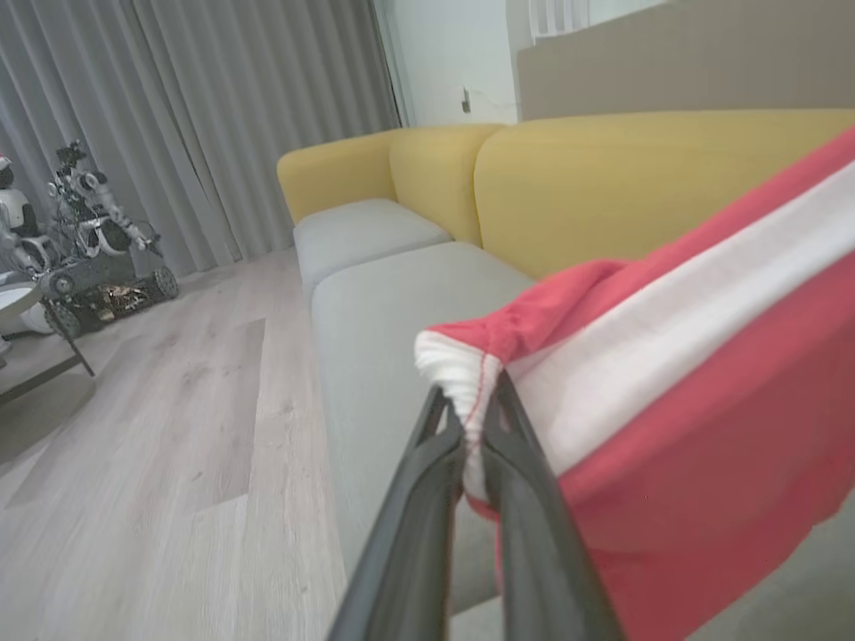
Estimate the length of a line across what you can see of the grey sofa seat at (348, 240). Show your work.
Real size ≈ 54.0 cm
Edges: (298, 261), (414, 213)
Apparent size = sqrt((414 - 298)^2 + (261 - 213)^2) = 126 px
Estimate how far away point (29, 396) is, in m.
1.802
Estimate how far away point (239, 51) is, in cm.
278.9
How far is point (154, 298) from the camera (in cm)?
266.5
